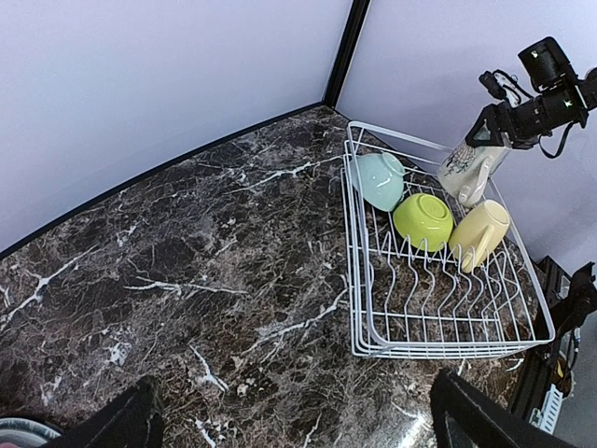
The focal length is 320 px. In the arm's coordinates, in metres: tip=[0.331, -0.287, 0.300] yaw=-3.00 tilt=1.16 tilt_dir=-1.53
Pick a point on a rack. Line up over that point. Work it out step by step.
Rack: pixel (417, 308)
Going straight down, the gripper lands at: (243, 440)
Error right in the picture ≈ 0.253 m
Error up in the picture ≈ 0.187 m
Picture right, in the arm's axes = (cos(yaw), sin(yaw)) = (cos(-3.00), sin(-3.00)) = (-0.990, -0.141)
Picture up, in the arm's axes = (-sin(yaw), cos(yaw)) = (0.141, -0.990)
Move = error right × picture right + error up × picture up = 0.253 × (-0.990, -0.141) + 0.187 × (0.141, -0.990) = (-0.224, -0.221) m
Goal = tip + move = (0.331, -0.287) + (-0.224, -0.221) = (0.107, -0.508) m
Distance to move = √((-0.224)² + (-0.221)²) = 0.315 m
Lined up already (within 0.02 m)? 0.315 ≥ 0.02, so no
